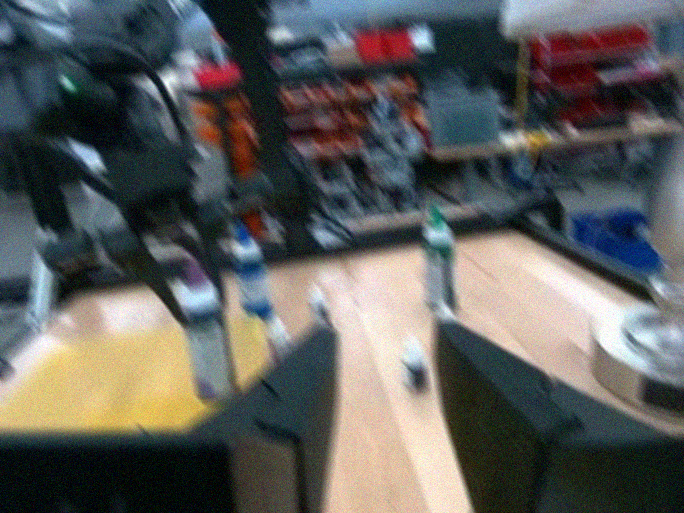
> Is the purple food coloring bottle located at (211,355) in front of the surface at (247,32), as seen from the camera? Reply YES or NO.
YES
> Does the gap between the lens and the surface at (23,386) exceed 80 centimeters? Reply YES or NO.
NO
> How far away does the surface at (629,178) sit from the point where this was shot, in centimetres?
356 centimeters
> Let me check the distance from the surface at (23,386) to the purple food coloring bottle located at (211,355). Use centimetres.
15 centimeters
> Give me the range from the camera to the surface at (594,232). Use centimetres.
252 centimeters
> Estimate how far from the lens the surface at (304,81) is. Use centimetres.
225 centimeters
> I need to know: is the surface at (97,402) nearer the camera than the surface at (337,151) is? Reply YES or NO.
YES
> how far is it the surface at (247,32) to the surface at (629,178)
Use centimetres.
381 centimeters
